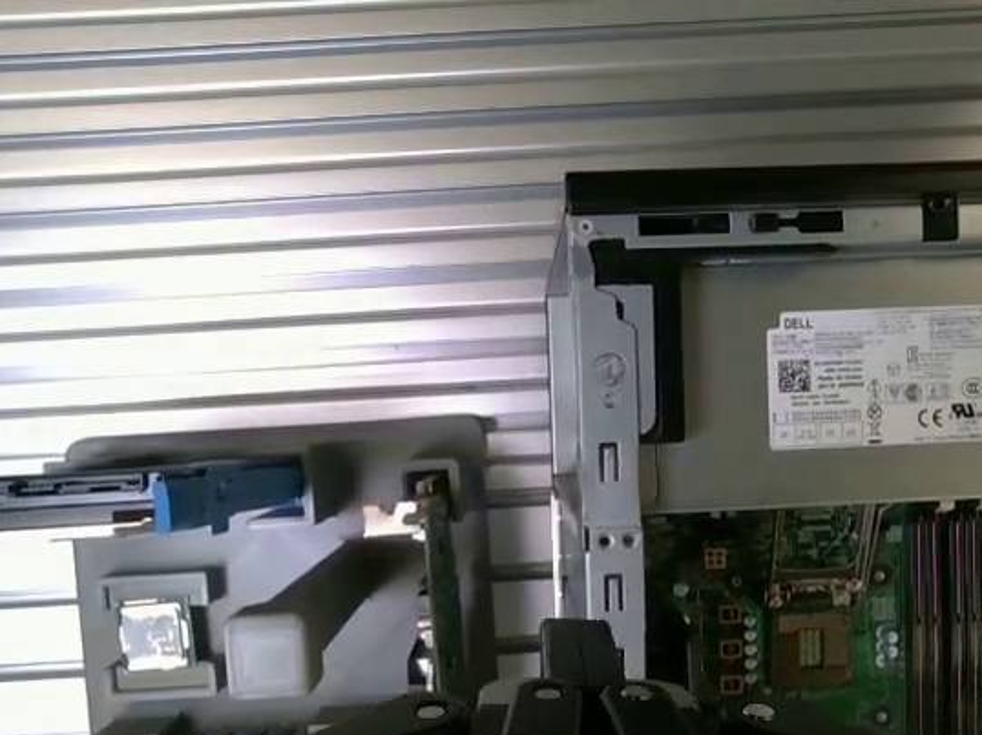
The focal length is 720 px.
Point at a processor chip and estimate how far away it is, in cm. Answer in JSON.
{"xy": [156, 639], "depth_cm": 36.4}
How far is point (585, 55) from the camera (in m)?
0.37
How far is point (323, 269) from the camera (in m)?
0.38
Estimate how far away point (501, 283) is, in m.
0.38
